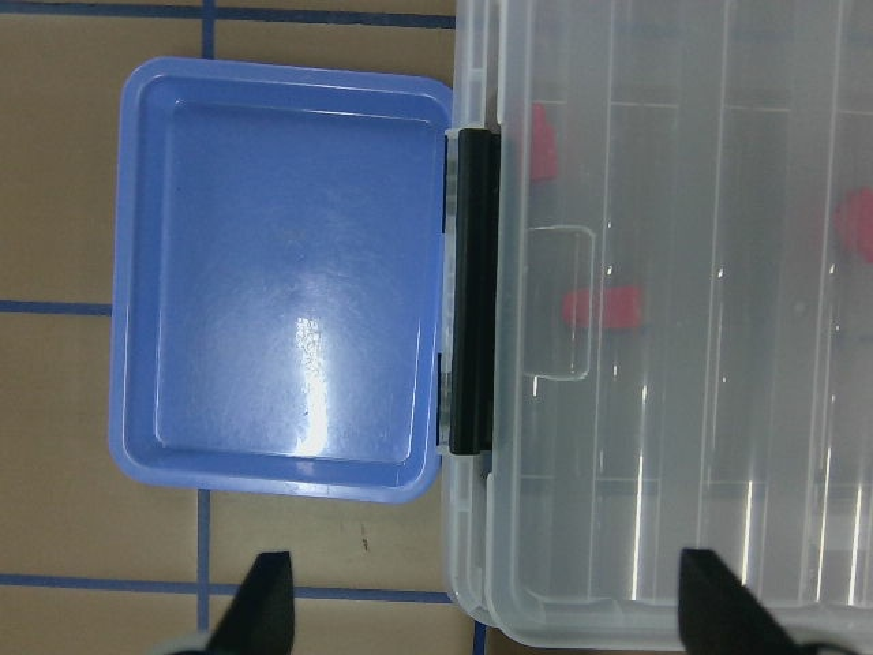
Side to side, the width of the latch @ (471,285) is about 0.03 m.
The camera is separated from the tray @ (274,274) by 0.51 m.
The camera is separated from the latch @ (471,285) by 0.34 m.
